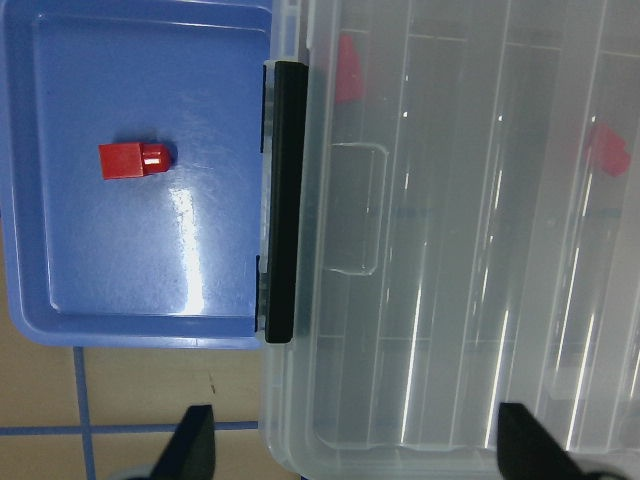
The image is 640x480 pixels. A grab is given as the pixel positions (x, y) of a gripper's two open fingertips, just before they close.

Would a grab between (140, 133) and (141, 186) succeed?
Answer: Yes

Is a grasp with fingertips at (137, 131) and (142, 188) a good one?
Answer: Yes

